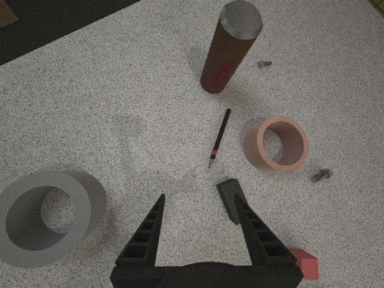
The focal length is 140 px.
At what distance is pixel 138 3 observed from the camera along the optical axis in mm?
306

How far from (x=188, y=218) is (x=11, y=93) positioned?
1.201 feet

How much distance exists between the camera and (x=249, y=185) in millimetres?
273

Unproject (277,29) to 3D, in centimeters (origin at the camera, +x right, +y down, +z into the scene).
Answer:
(20.2, -27.2, 34.5)

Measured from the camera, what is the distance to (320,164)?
0.300m

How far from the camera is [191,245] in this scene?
0.242 meters

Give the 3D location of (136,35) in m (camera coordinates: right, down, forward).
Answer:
(-0.112, -0.221, 0.293)

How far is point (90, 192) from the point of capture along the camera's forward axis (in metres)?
0.200

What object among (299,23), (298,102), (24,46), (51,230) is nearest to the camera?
(51,230)

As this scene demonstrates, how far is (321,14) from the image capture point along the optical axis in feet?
1.224

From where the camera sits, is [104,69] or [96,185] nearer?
[96,185]

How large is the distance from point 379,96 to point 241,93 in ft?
1.163

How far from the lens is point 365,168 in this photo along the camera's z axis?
313mm

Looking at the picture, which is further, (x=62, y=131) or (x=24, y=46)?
(x=24, y=46)

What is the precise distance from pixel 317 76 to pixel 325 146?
0.544 ft

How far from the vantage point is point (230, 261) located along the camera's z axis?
0.809 feet

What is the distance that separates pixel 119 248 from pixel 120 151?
0.503 ft
